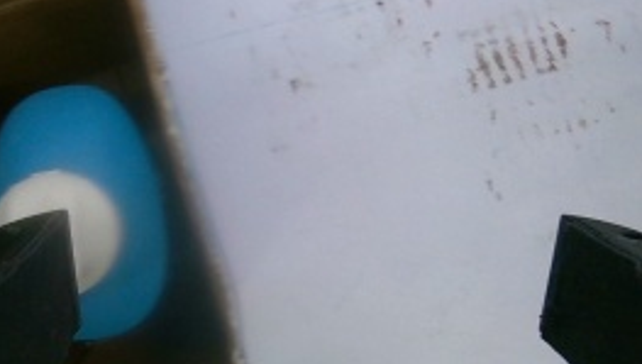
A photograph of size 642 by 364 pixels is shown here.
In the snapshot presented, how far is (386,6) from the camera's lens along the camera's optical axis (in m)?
0.35

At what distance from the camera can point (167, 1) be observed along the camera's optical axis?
0.32 meters

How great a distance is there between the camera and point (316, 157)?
340 mm

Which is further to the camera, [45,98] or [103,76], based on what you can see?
[103,76]

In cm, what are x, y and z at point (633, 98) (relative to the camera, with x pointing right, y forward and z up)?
(20.8, 38.5, 5.5)

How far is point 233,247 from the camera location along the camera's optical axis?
1.082ft

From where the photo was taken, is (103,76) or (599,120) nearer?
(103,76)

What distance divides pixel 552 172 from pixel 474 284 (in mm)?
91

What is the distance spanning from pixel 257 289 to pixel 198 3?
0.599 feet

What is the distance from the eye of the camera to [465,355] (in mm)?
362

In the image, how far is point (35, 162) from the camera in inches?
6.47

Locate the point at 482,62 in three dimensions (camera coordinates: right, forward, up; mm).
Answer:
(103, 363, 78)

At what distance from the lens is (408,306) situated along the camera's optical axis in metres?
0.35

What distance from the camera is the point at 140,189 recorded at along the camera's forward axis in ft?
0.58

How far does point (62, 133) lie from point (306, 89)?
190 mm

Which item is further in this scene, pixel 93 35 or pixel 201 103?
pixel 201 103

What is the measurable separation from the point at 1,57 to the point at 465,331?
0.31m
